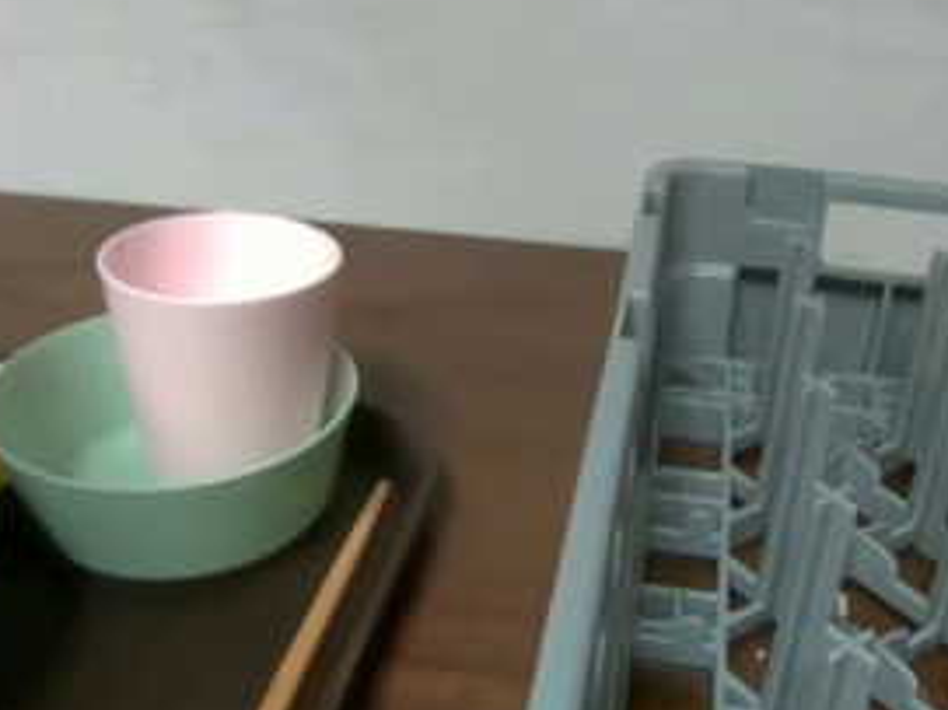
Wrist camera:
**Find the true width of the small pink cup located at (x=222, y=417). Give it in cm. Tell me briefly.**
In reality, the small pink cup located at (x=222, y=417) is 6.4cm wide.

